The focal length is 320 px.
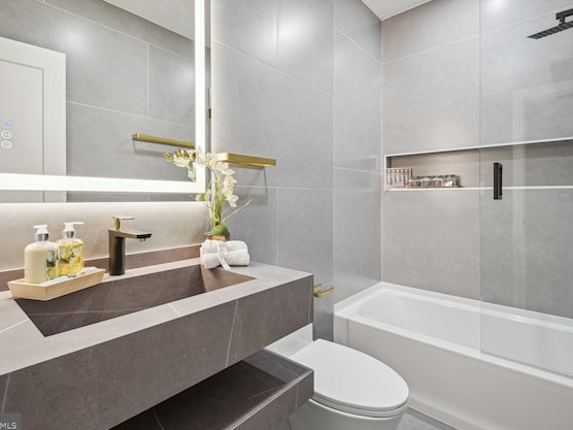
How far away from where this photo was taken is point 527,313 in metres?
1.91

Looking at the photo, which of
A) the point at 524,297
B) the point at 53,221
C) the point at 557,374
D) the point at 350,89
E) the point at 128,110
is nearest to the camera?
the point at 53,221

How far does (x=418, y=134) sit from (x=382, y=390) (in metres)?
1.94

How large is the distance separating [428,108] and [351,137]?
2.26ft

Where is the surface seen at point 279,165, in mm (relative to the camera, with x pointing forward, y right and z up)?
(1656, -35, 253)

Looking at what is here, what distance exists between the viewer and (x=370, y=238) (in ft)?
8.57

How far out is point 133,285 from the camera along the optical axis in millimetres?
1009

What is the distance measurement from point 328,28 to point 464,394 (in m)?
2.22

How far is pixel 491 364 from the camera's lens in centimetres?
162

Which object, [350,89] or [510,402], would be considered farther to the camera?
[350,89]

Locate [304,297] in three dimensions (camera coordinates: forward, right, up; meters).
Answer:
(0.99, 0.05, -0.25)

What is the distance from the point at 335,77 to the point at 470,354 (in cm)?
180

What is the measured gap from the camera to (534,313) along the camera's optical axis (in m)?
1.90

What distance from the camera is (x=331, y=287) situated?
2080mm

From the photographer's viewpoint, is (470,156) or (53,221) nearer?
(53,221)

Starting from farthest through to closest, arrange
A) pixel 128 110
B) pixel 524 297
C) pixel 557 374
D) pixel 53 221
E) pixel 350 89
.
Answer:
pixel 350 89 → pixel 524 297 → pixel 557 374 → pixel 128 110 → pixel 53 221

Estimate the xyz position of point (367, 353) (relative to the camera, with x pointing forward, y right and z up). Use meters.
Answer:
(1.99, 0.49, -0.85)

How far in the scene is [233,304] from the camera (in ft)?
2.49

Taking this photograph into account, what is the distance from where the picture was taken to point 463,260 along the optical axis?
238 cm

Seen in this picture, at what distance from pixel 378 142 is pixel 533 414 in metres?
1.97

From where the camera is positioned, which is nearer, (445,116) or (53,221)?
(53,221)

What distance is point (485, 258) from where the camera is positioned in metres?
1.94

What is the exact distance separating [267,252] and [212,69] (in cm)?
86
